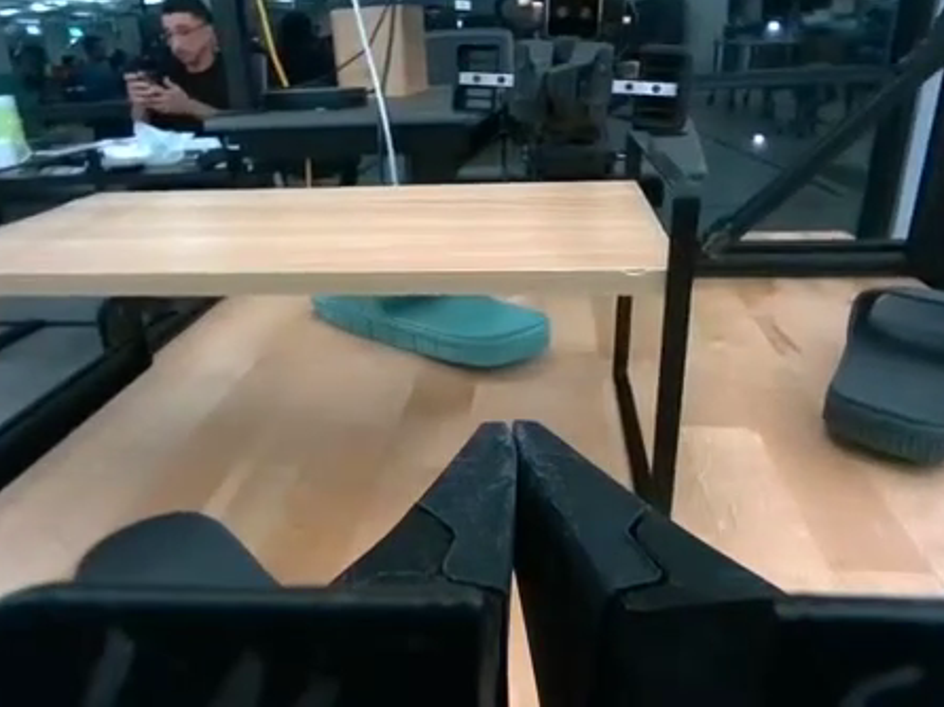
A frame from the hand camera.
Operator: Is the ribbed teal slide at pixel (477, 333) still farther away than 65 centimetres along the line the tool tip is pointing? Answer yes or no.
Robot: no
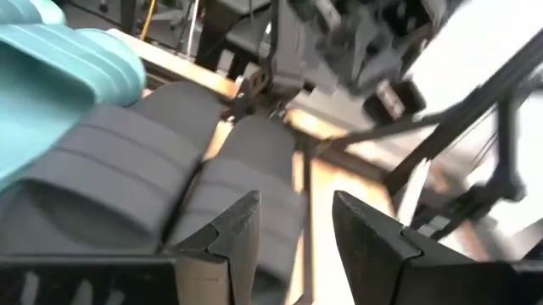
Operator: Is the ribbed teal slide at pixel (70, 69) still farther away than 9 centimetres along the line the tool tip is pointing? Answer yes or no.
Robot: yes
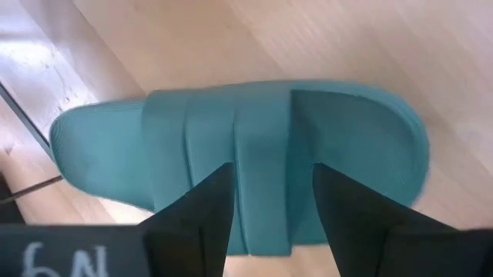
Operator: Is the ribbed teal slide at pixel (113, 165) still farther away than 7 centimetres along the line the tool tip is pointing? Answer yes or no.
Robot: yes
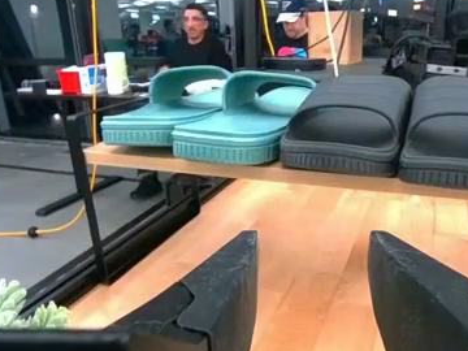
Operator: Is the strap at pixel (168, 82) still farther away than 53 centimetres along the line the tool tip is pointing? Answer yes or no.
Robot: no
